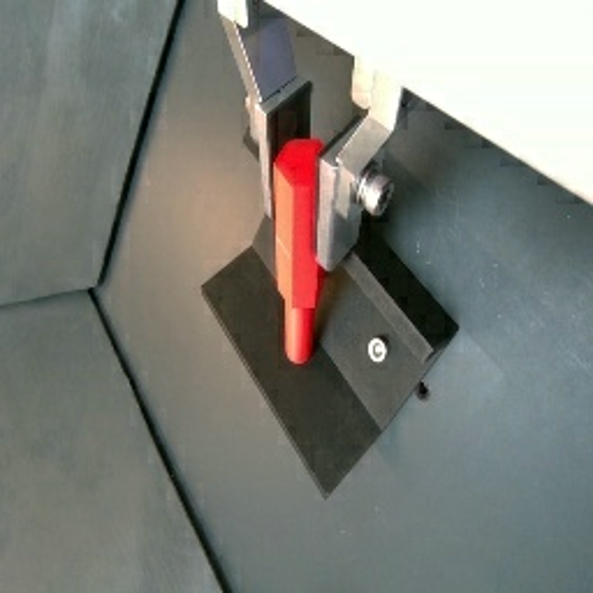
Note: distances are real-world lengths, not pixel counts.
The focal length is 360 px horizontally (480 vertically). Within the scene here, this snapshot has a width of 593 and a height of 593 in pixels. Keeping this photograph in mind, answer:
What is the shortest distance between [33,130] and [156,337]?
0.168 meters

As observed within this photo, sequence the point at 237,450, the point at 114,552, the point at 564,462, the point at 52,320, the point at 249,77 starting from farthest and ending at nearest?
the point at 52,320 → the point at 114,552 → the point at 237,450 → the point at 564,462 → the point at 249,77

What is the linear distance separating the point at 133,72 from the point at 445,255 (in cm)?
26.3

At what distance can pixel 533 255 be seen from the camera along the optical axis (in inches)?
6.13

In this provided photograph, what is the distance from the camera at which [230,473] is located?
27.7 centimetres

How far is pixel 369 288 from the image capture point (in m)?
0.150

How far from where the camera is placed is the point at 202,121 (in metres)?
0.273

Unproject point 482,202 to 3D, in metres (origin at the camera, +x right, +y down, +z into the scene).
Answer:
(0.089, -0.032, 0.166)

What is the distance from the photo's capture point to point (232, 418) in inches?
10.71

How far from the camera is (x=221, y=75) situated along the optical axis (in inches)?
10.19

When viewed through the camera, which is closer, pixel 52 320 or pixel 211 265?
pixel 211 265

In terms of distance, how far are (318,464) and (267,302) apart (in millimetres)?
78

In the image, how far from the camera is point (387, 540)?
20.3cm

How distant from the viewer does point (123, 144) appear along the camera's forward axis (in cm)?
31.3

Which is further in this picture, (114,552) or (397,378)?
(114,552)

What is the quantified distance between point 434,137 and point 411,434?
0.378 ft

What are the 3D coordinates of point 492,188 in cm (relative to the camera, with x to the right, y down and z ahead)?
(9.2, -3.7, 16.4)

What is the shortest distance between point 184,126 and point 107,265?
0.505 ft

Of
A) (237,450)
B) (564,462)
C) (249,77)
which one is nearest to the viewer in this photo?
(249,77)

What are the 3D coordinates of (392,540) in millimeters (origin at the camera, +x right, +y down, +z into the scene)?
(58, 103, 201)

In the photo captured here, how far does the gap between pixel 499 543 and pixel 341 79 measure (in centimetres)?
19.7

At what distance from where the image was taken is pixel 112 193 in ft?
1.082

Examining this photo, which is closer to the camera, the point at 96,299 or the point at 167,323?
the point at 167,323
